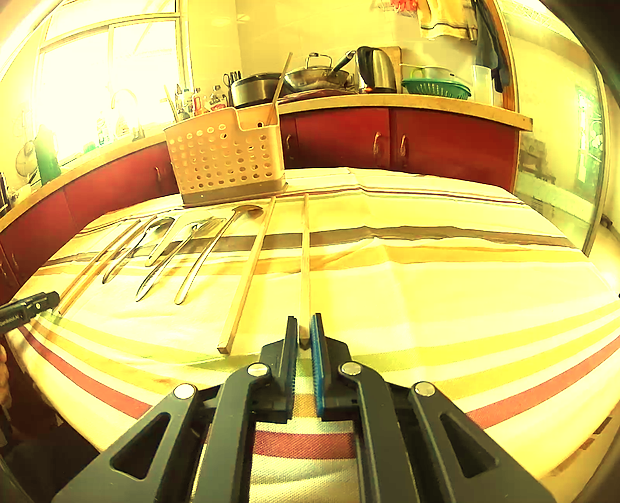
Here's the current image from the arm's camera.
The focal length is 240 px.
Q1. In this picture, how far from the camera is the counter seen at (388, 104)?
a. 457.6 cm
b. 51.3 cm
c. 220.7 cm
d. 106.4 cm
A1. b. 51.3 cm

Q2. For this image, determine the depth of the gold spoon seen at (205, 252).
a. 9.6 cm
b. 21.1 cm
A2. b. 21.1 cm

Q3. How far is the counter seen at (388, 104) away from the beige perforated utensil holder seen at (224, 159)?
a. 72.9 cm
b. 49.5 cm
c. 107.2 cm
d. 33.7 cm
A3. b. 49.5 cm

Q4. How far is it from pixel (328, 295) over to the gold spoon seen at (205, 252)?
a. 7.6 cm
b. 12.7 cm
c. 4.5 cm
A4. b. 12.7 cm

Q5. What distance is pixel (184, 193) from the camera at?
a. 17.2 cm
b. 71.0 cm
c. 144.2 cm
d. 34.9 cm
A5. d. 34.9 cm

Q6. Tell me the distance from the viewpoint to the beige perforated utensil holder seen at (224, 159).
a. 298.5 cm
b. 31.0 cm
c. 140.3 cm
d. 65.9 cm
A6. b. 31.0 cm

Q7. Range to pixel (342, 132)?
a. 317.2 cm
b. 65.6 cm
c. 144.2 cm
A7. b. 65.6 cm

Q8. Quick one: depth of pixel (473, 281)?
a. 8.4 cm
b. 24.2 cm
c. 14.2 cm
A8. c. 14.2 cm

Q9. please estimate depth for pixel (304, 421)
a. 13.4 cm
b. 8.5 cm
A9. b. 8.5 cm

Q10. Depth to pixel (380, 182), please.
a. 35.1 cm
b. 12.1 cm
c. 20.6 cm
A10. a. 35.1 cm

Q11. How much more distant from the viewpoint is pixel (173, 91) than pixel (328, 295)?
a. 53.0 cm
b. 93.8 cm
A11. b. 93.8 cm

